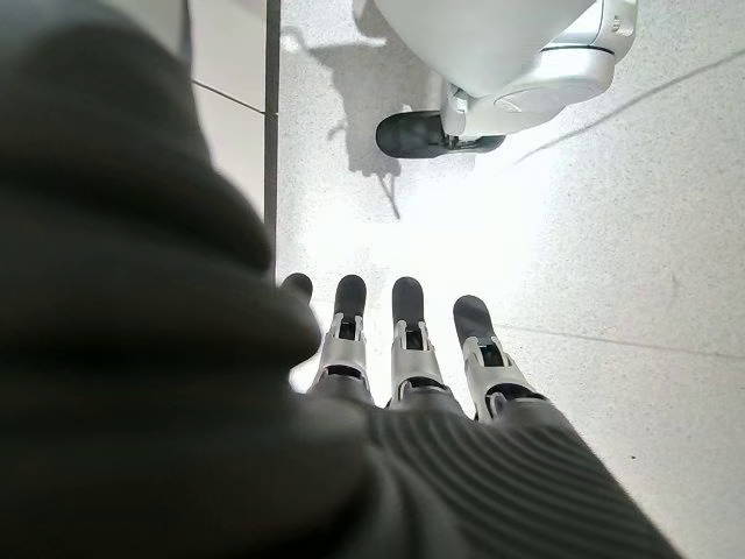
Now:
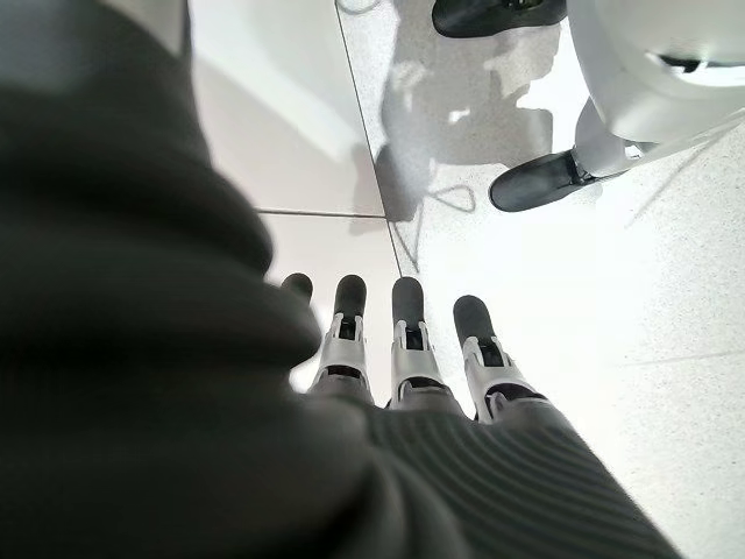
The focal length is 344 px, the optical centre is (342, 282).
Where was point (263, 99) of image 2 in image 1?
out of view
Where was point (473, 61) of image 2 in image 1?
out of view
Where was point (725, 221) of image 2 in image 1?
[549, 222]
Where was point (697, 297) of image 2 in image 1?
[505, 278]
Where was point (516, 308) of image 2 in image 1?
[368, 248]
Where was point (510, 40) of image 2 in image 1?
out of view
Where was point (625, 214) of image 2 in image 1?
[478, 191]
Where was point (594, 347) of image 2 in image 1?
hidden
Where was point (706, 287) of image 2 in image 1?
[514, 271]
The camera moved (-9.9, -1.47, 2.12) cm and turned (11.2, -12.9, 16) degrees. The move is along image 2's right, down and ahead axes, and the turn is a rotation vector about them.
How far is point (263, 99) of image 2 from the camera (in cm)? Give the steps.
In image 1: out of view, so can't triangulate
Depth by eye: about 27.7 cm
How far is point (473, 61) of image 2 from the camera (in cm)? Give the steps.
In image 1: out of view, so can't triangulate
Depth by eye: about 49.4 cm
